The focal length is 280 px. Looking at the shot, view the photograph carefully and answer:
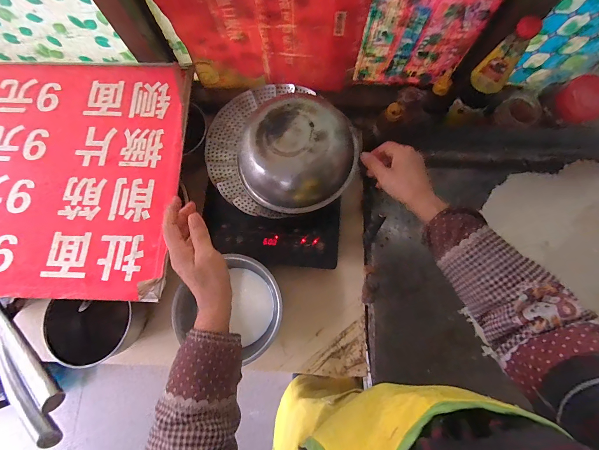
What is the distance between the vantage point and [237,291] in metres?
0.60

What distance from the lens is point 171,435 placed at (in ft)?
0.99

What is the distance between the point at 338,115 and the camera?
0.48m

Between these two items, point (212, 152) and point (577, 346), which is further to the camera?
point (212, 152)

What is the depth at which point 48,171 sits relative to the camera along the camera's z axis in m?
0.51

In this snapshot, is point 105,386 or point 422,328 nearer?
point 422,328

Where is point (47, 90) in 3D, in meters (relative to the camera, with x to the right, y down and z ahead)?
(-0.497, -0.264, 0.549)

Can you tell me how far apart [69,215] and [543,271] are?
73.3cm

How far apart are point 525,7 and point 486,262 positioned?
0.41 m

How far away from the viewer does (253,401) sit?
4.271 feet

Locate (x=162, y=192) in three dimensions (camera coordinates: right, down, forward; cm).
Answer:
(-24.7, -5.9, 49.9)

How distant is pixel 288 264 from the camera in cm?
58.2

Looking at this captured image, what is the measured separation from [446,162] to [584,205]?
323mm

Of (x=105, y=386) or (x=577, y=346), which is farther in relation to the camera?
(x=105, y=386)

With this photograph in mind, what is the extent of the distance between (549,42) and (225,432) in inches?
33.31

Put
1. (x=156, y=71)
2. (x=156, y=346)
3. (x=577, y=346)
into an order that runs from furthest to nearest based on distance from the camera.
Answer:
(x=156, y=346) → (x=156, y=71) → (x=577, y=346)

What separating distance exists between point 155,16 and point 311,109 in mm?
368

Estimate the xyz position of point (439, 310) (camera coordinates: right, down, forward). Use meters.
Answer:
(0.299, 0.183, 0.595)

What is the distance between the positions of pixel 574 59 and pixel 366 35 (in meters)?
0.45

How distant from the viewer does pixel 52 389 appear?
361mm

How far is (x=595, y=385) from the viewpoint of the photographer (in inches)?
10.01

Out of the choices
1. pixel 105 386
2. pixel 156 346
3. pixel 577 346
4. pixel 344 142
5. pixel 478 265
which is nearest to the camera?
pixel 577 346

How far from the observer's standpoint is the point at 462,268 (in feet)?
1.26
